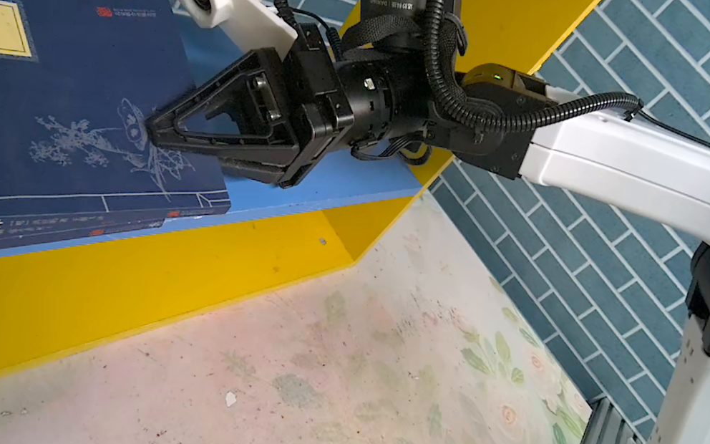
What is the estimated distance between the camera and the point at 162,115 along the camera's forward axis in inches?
11.05

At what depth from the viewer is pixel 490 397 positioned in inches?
24.21

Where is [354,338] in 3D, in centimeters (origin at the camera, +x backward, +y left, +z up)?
(-54.0, -0.2, -12.4)

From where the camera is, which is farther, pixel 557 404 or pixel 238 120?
pixel 557 404

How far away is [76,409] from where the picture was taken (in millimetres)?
348

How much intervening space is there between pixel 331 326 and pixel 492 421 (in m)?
0.244

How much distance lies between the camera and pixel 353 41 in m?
0.313

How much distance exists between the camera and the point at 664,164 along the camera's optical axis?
0.293 m

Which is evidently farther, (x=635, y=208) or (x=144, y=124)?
(x=635, y=208)

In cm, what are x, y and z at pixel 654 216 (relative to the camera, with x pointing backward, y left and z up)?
(-31.0, -20.6, 0.2)

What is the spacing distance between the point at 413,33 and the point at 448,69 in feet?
0.101

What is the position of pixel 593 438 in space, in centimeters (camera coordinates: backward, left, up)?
(-69.3, -36.7, -31.1)

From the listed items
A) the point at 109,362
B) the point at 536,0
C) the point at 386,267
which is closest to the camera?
the point at 109,362

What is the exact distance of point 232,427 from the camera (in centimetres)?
40.0

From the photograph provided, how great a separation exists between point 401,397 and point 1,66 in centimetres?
43.3

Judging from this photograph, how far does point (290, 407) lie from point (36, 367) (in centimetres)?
19.4

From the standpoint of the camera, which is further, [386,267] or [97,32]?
[386,267]

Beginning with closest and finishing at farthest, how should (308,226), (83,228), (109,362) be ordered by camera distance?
(83,228)
(109,362)
(308,226)

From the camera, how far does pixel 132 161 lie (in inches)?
10.58

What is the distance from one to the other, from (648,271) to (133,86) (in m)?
0.756

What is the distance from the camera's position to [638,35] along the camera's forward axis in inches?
27.05

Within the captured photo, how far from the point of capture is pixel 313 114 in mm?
275
